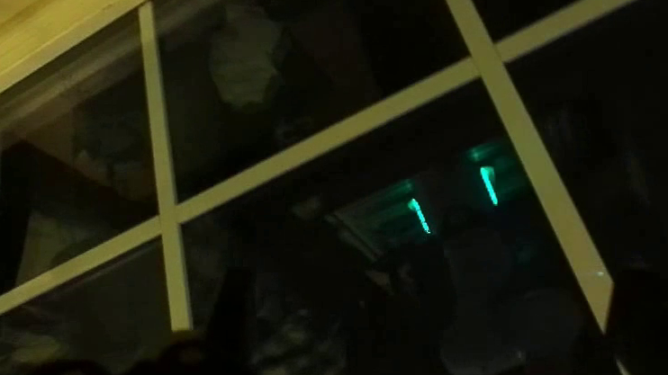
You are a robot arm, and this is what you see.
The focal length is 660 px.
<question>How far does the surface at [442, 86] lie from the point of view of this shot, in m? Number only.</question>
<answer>0.462</answer>
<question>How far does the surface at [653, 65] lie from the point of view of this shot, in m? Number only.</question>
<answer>0.409</answer>
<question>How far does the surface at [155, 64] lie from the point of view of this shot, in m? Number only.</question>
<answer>0.611</answer>
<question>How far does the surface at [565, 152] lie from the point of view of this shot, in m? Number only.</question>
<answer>0.400</answer>
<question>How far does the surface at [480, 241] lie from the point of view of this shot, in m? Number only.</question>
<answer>0.403</answer>
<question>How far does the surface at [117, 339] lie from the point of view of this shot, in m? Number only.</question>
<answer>0.496</answer>
